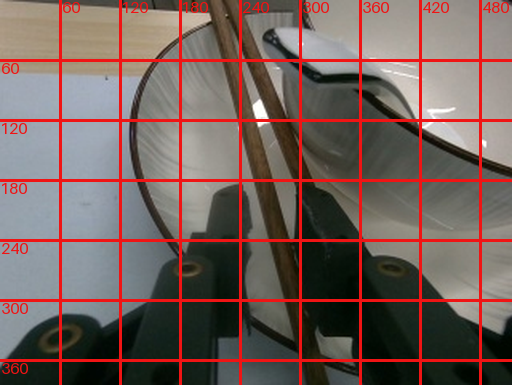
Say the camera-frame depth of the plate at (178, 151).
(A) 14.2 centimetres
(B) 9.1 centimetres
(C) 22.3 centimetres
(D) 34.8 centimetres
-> (A) 14.2 centimetres
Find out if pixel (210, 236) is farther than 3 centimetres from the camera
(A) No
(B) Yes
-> (B) Yes
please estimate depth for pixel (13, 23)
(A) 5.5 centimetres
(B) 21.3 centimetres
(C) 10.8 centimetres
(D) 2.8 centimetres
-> (B) 21.3 centimetres
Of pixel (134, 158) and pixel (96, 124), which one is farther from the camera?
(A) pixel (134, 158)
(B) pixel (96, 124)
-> (B) pixel (96, 124)
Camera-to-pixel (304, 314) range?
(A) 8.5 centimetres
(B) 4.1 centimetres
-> (A) 8.5 centimetres
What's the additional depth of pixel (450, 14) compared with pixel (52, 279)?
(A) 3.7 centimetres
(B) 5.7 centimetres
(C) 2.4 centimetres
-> (A) 3.7 centimetres
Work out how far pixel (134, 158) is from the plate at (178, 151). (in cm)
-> 3.2 centimetres
